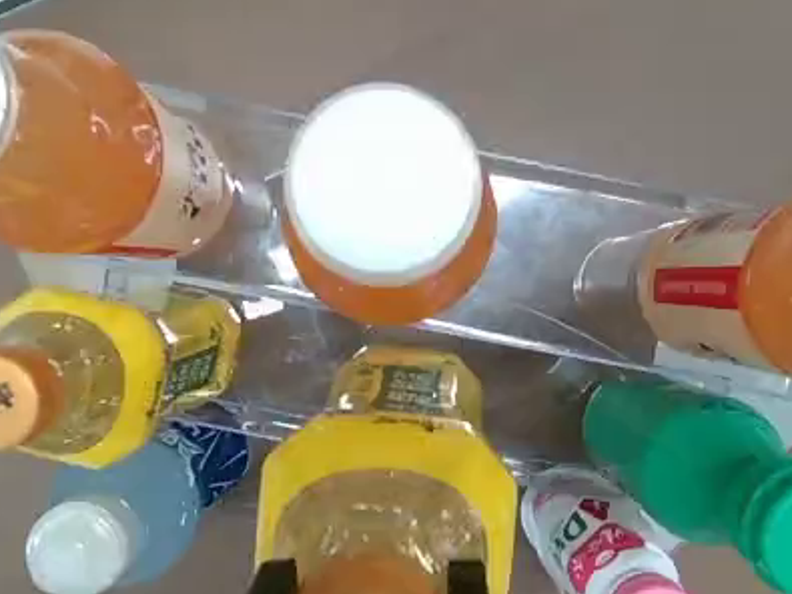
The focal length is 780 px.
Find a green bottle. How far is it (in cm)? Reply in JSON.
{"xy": [694, 456], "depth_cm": 31.4}
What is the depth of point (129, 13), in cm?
52.3
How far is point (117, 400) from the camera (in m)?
0.27
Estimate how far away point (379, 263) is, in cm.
15.3
